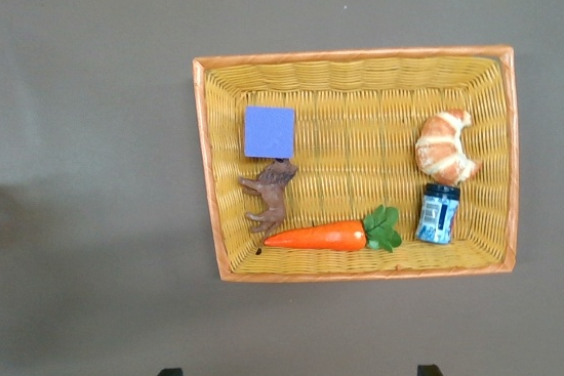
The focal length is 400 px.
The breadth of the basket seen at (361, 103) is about 0.392 meters.
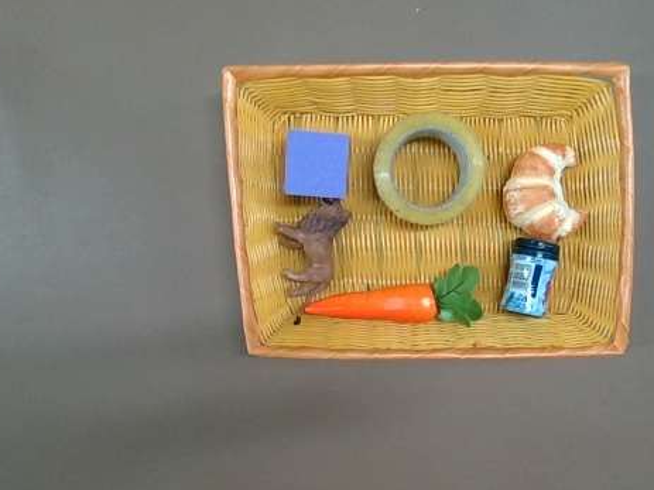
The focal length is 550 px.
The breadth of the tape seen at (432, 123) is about 0.110 meters.
